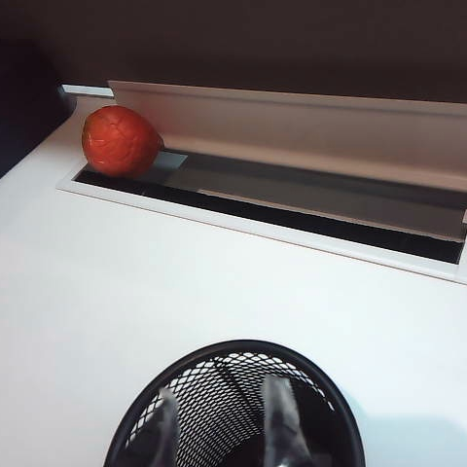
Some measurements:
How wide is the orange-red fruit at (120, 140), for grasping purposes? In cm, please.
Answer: roughly 7.7 centimetres
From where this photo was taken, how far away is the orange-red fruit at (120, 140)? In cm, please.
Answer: roughly 42.9 centimetres
